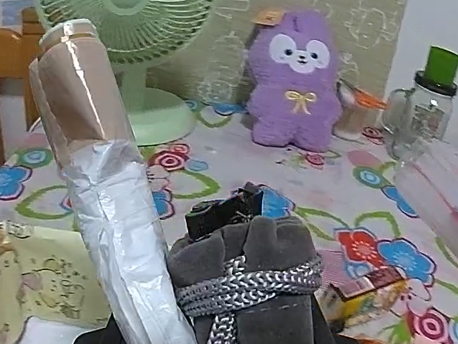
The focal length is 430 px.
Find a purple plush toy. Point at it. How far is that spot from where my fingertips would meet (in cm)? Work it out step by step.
Where the fingertips would meet: pixel (212, 297), depth: about 13.1 cm
Purple plush toy: pixel (293, 59), depth: about 60.5 cm
Ahead = object depth - fingertip depth = 60.5 - 13.1 = 47.4 cm
Right of the fingertips: about 11.6 cm
Down from the fingertips: about -21.6 cm
Total distance = sqrt(ahead^2 + right^2 + down^2) = sqrt(47.4^2 + 11.6^2 + (-21.6)^2) = 53.4 cm
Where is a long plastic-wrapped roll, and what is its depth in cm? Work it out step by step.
Pixel: (101, 164)
Edges: (79, 224), (152, 199)
Size in the image = sqrt((152 - 79)^2 + (224 - 199)^2) = 77 px
True size: about 1.8 cm
Depth = focal length * true size / size in the image = 430 * 1.8 / 77 = 10.1 cm
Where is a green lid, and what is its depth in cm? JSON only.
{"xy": [442, 62], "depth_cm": 55.8}
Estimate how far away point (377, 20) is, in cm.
66.1
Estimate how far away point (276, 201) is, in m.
0.51
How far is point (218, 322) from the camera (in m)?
0.09
